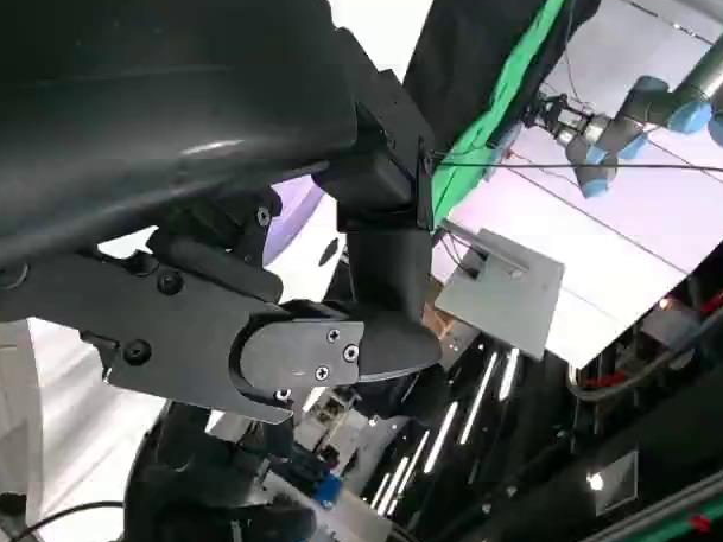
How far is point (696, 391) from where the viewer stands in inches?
119.48

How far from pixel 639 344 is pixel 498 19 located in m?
4.221

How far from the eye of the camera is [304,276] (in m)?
0.752

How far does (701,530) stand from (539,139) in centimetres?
226.8

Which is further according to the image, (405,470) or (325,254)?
(405,470)

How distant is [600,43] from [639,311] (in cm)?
118.8

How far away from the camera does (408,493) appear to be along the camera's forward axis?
5707 mm

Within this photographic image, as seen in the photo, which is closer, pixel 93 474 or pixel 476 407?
pixel 93 474

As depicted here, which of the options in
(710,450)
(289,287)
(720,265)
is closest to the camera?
(289,287)

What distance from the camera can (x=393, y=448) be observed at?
5819 millimetres

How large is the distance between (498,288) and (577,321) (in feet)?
3.353

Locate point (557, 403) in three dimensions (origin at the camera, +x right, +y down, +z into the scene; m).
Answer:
(1.994, 1.361, 4.717)

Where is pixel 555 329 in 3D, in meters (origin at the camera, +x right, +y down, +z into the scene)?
(0.980, 0.296, 2.356)

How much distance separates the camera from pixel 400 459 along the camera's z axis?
228.11 inches

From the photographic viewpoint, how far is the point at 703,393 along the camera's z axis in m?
2.991

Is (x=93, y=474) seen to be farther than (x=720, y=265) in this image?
No

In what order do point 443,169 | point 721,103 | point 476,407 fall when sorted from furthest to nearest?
point 476,407, point 721,103, point 443,169

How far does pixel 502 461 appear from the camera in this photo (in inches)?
186.72

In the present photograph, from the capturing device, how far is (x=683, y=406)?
3.084m

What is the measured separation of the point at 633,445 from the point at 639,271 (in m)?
1.926

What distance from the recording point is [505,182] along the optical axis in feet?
7.094

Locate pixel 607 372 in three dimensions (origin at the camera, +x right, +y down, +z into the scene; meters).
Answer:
(2.342, 0.978, 4.405)

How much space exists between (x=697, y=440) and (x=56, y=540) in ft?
11.740
